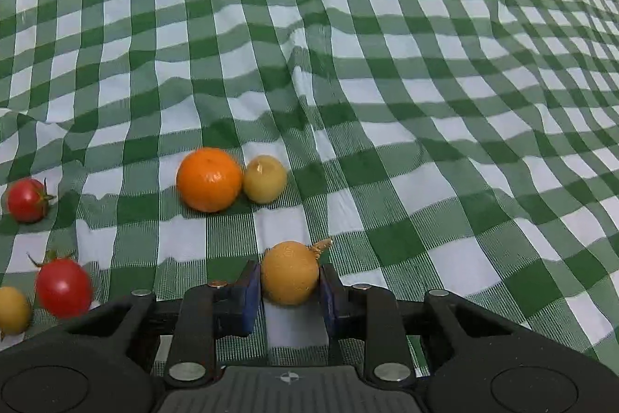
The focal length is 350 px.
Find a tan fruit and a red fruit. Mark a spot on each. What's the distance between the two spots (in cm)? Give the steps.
Tan fruit: pixel (264, 182), depth ~ 19.6 cm
Red fruit: pixel (29, 199), depth ~ 18.3 cm
Gap across the image ~ 16.0 cm
Depth gap = 19.6 - 18.3 = 1.3 cm
Distance = sqrt(gap across the image**2 + depth gap**2) = sqrt(16.0**2 + 1.3**2) = 16.1 cm
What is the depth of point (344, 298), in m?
0.104
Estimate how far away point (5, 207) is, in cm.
19.7
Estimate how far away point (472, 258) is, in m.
0.162
